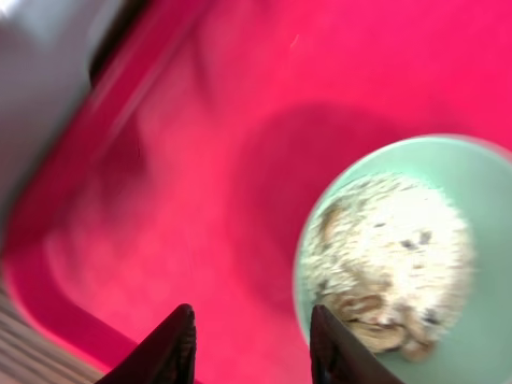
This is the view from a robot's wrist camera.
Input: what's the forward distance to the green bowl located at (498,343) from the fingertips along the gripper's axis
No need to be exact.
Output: The along-axis distance from the fingertips to the green bowl located at (498,343) works out to 6 cm.
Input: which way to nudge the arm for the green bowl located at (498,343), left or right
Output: The green bowl located at (498,343) is positioned to the gripper's right.
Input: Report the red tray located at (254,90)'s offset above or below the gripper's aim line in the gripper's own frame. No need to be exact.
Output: The TCP, moving up or down in the gripper frame to center on the red tray located at (254,90), needs to go 4 cm up.
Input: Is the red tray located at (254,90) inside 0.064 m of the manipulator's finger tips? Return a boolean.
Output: False
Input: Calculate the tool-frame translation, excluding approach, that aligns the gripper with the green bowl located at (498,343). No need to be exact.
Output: The in-plane displacement from the gripper axis to the green bowl located at (498,343) amounts to 12 cm right and 7 cm down.
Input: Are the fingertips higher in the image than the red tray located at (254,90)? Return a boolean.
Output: False.
